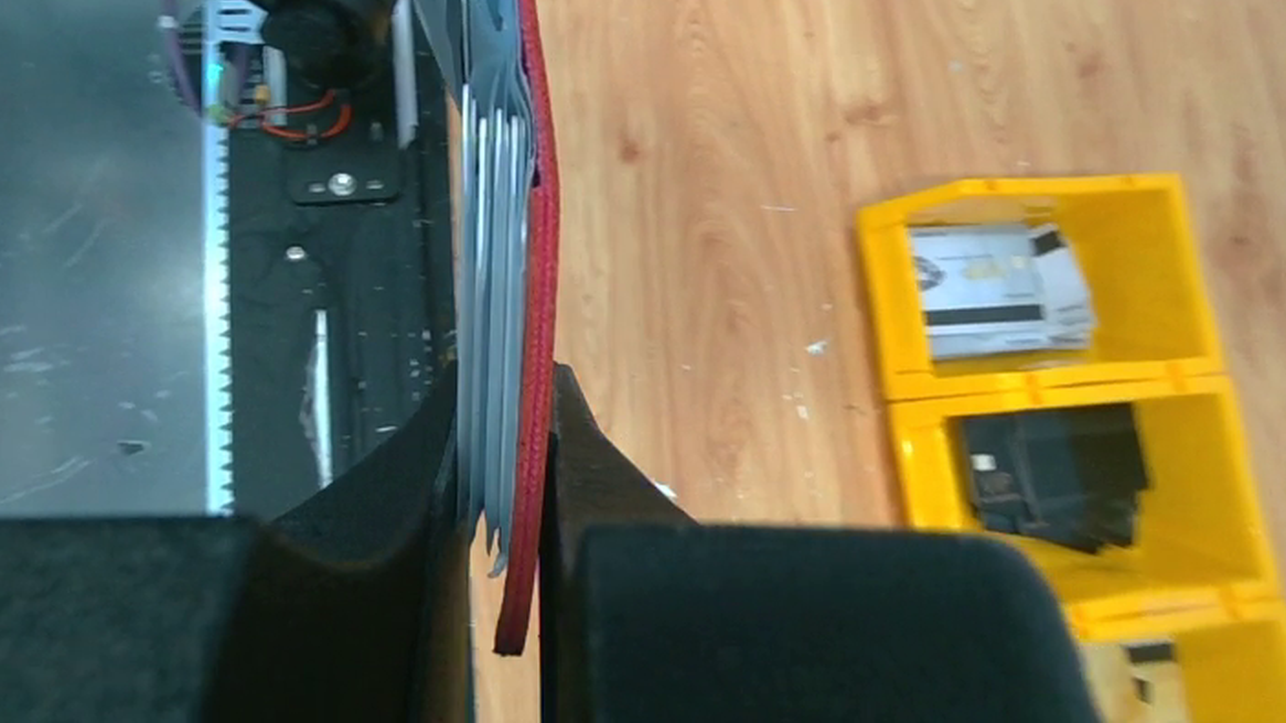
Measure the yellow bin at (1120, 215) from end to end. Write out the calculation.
True size: about 18.3 cm
Edges: (870, 295), (1199, 268)
Size in pixels = sqrt((1199 - 870)^2 + (295 - 268)^2) = 330 px
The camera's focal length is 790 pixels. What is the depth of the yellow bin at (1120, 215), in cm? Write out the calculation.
Depth = focal length * true size / size in pixels = 790 * 18.3 / 330 = 43.8 cm
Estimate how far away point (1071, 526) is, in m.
0.473
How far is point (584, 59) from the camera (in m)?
0.521
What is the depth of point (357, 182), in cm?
48.3
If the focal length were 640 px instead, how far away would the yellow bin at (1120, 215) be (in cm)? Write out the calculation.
Depth = focal length * true size / size in pixels = 640 * 18.3 / 330 = 35.5 cm
